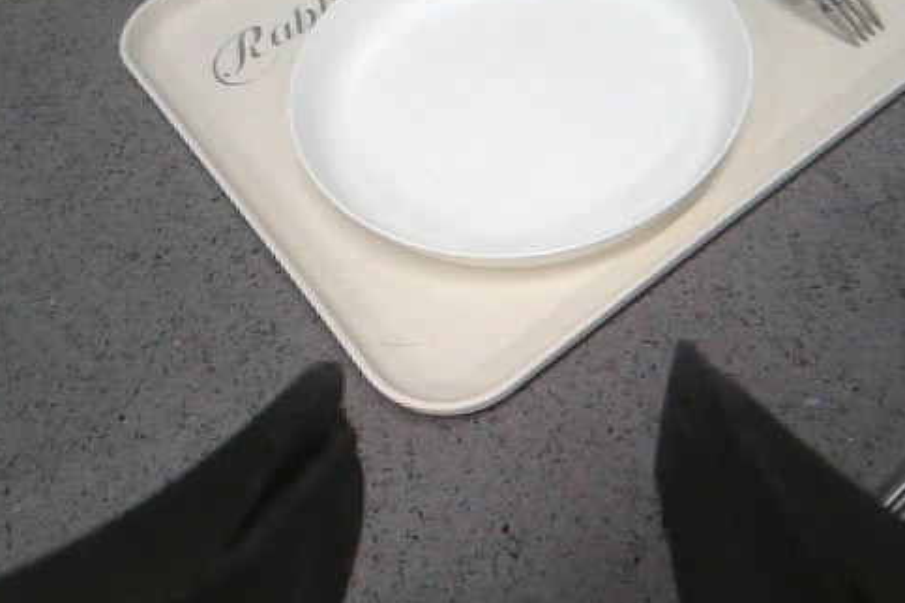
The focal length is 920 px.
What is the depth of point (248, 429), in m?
0.096
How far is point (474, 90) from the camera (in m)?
0.380
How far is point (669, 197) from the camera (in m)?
0.333
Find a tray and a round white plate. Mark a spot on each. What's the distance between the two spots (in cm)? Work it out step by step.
Tray: at (446, 338), depth ≈ 31.6 cm
Round white plate: at (521, 88), depth ≈ 37.8 cm
Offset across the image ≈ 9.8 cm
Depth offset = 37.8 - 31.6 = 6.2 cm
Distance = √(offset across the image² + depth offset²) = √(9.8² + 6.2²) = 11.6 cm
